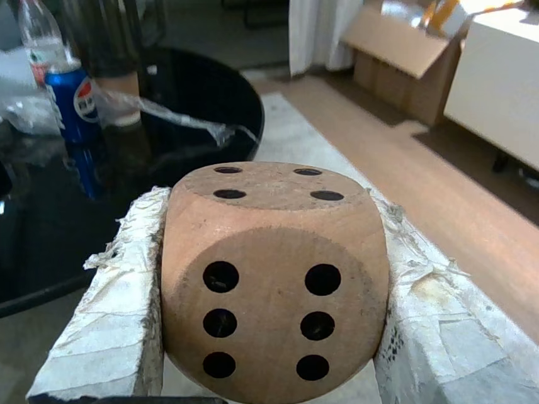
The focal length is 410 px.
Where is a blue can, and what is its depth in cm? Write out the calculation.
Location: (68, 84)
Edge pixels: (61, 62), (85, 141)
Size in pixels = sqrt((85 - 61)^2 + (141 - 62)^2) = 83 px
Actual size ≈ 12.0 cm
Depth = focal length * actual size / size in pixels = 410 * 12.0 / 83 = 59.3 cm
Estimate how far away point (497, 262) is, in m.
1.01
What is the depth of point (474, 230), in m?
1.10
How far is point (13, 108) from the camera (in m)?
0.67
